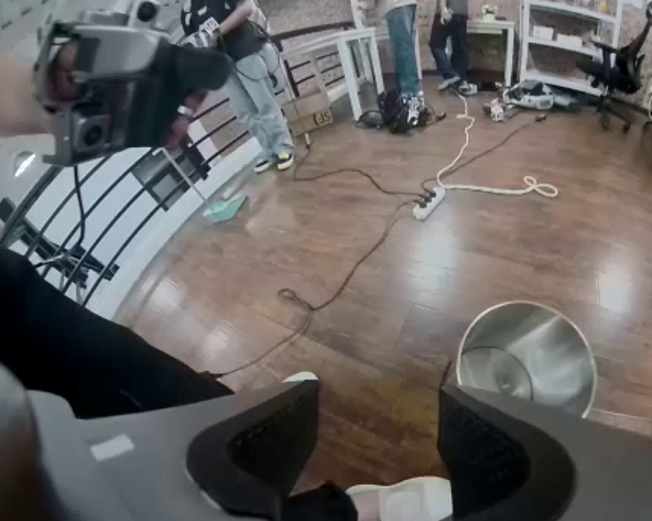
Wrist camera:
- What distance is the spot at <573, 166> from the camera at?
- 72.6 cm
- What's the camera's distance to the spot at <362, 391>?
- 54.4 cm
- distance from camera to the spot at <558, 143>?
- 87.7 cm
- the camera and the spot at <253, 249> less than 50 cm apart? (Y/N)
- N
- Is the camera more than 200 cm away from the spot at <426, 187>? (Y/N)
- N
